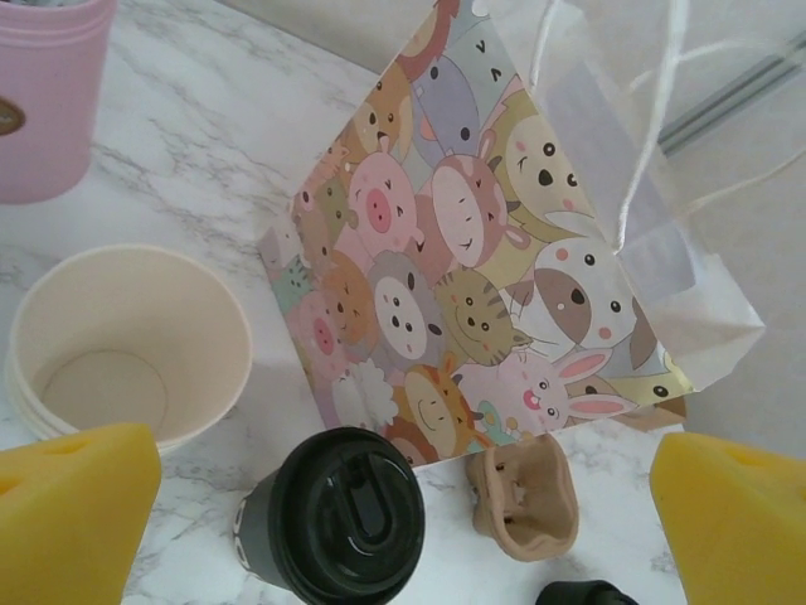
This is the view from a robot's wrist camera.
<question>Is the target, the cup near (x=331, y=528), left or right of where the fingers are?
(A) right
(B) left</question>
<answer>(B)</answer>
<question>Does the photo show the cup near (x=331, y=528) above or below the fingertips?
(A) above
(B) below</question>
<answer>(B)</answer>
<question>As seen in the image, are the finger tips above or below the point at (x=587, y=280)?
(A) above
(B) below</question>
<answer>(B)</answer>
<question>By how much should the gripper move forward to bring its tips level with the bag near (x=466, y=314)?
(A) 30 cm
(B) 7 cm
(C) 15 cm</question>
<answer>(C)</answer>
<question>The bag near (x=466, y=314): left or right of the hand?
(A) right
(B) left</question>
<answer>(A)</answer>
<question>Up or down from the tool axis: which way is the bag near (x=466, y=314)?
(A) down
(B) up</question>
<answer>(A)</answer>
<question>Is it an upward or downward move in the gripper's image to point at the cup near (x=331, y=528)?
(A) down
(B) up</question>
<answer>(A)</answer>
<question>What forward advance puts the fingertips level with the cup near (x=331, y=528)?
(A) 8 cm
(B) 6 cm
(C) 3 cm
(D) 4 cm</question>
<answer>(A)</answer>
